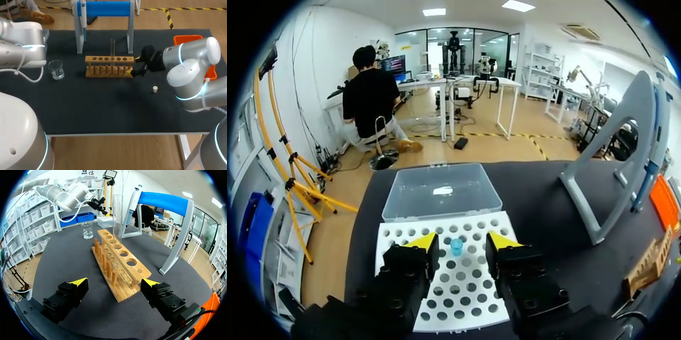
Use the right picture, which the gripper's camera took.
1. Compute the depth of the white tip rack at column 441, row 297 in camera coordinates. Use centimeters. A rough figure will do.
Estimated at 9 centimeters.
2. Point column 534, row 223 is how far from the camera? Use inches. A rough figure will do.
8 inches from the camera.
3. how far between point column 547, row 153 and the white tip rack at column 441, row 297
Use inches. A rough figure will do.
Around 77 inches, point to point.
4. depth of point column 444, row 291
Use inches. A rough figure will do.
Maybe 4 inches.
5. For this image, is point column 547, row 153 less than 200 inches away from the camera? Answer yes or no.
Yes.
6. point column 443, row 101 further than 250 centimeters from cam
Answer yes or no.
No.
